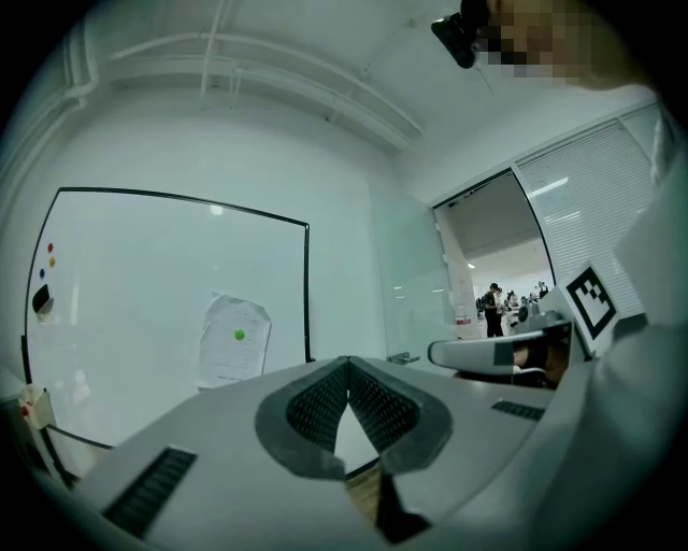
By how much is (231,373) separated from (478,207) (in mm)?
3564

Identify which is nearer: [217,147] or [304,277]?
[304,277]

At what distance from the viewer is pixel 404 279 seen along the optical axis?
108.5 cm

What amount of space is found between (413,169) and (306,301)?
2.043 meters

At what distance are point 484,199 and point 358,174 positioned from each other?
93.53 inches

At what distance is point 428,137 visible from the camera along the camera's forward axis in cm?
151.5

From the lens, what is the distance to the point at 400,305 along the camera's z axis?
3.331ft

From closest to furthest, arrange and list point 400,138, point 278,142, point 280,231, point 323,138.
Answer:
point 280,231 < point 278,142 < point 323,138 < point 400,138

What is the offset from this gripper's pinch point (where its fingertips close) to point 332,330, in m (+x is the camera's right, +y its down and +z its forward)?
(-0.084, 0.267, 0.792)

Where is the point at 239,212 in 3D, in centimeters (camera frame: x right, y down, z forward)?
(-39.3, -23.1, 51.3)

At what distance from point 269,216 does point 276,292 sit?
29.8cm

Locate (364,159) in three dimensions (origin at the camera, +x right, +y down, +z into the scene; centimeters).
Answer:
(22.0, -134.1, 164.6)

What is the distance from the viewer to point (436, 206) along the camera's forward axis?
5.070ft

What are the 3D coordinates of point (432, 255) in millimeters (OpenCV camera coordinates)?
(771, -175, 1339)

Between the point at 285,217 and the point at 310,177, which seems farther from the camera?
the point at 310,177

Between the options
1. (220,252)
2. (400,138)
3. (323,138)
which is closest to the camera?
(220,252)

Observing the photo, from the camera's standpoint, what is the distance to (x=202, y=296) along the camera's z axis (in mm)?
397

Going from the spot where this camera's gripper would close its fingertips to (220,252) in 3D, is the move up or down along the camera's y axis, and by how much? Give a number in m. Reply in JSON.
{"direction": "up", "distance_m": 0.129}

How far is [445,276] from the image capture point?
4.543 ft

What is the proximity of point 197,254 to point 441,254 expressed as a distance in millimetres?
1734

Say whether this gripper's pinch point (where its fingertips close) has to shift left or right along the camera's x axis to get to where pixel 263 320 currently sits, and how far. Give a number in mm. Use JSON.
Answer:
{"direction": "left", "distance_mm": 283}

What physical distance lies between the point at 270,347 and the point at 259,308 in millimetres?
137

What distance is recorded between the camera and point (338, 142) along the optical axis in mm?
1473

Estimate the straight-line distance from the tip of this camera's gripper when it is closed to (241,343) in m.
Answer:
0.500

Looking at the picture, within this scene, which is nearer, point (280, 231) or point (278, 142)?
point (280, 231)

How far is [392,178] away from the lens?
6.182 feet

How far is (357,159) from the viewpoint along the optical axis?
156.2 centimetres
